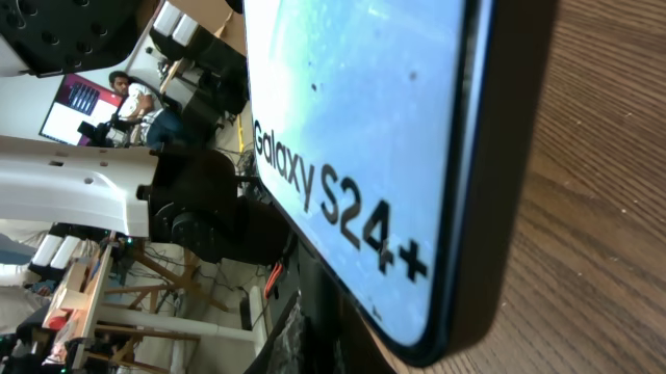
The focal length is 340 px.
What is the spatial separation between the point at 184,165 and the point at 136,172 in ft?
0.12

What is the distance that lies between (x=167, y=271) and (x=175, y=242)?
6.377 ft

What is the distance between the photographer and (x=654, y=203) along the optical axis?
0.17 m

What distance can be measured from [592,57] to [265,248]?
29.4 centimetres

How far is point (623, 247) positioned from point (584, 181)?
0.04 m

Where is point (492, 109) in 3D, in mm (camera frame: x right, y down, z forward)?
(15, -7, 31)

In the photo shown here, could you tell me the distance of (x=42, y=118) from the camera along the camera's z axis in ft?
9.47

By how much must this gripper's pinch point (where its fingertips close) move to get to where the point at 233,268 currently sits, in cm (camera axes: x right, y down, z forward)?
(-58.9, 47.5, 196.7)

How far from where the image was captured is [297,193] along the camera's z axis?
0.221 feet

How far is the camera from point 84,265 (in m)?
1.37

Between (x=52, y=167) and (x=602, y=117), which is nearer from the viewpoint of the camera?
(x=602, y=117)

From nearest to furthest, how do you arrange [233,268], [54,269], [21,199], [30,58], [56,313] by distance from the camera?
[30,58] < [21,199] < [56,313] < [54,269] < [233,268]

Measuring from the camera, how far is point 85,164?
262mm

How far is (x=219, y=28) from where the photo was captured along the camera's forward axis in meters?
0.78

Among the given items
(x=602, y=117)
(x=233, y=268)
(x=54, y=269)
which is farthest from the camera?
(x=233, y=268)

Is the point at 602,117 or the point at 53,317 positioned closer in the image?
the point at 602,117

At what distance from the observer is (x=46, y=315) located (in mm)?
1418

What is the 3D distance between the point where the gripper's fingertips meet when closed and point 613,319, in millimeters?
162

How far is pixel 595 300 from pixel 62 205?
359 mm

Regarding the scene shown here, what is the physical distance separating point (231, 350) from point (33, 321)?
844 mm

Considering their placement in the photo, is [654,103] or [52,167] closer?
[654,103]

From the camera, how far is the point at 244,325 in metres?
1.74

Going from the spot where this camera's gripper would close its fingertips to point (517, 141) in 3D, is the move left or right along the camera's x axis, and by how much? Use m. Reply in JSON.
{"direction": "right", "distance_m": 0.018}

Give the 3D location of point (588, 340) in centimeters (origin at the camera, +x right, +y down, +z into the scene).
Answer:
(13.2, 7.9, 17.1)

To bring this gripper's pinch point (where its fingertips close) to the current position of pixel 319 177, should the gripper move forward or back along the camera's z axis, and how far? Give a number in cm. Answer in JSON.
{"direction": "back", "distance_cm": 3.7}

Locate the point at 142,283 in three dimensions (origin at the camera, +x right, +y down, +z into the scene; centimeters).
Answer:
(-149.6, 78.0, 266.8)

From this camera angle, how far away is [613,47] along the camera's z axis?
21.8 cm
